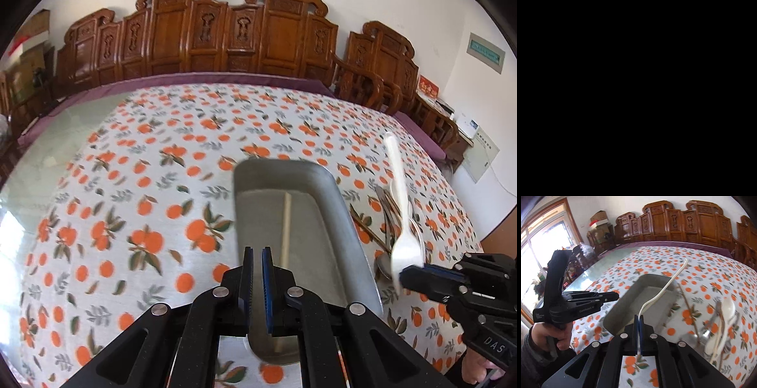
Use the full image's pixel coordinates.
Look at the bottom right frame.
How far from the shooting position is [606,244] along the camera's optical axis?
158.5 cm

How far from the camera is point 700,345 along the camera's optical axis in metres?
0.146

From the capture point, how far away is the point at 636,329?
9.0 cm

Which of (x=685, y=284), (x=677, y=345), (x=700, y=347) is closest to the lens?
(x=677, y=345)

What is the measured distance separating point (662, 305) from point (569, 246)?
3.834 metres

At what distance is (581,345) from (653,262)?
495 mm

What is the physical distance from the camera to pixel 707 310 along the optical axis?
0.643 feet

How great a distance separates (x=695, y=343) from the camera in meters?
0.154

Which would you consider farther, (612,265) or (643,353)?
(612,265)

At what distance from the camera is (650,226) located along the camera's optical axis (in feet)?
3.697

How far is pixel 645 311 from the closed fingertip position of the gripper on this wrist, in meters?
0.127

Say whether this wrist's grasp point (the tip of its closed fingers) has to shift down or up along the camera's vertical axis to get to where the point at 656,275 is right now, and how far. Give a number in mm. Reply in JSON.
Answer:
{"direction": "up", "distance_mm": 100}

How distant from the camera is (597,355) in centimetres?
5.5

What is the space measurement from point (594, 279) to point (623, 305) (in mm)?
382

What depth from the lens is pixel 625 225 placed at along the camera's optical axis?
4.489 ft

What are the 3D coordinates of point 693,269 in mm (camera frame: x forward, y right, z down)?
(332, 238, -114)

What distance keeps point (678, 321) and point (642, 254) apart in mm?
522

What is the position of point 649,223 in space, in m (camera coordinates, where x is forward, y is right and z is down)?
(1.089, 0.171, -1.142)

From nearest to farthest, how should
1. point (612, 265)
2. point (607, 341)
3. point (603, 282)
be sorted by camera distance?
point (607, 341), point (603, 282), point (612, 265)

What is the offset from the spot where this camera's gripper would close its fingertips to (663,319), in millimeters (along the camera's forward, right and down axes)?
(94, 63, 26)

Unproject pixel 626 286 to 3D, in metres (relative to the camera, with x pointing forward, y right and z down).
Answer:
(0.365, -0.047, -0.037)

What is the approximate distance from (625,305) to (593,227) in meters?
2.057

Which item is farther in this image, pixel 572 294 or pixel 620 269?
pixel 620 269

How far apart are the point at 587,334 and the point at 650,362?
21.3 centimetres

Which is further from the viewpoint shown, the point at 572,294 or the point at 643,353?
the point at 572,294

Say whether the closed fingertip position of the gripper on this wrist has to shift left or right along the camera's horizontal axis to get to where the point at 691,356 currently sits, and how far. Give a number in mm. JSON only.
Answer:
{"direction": "right", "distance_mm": 40}

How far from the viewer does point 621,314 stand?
10.15 inches
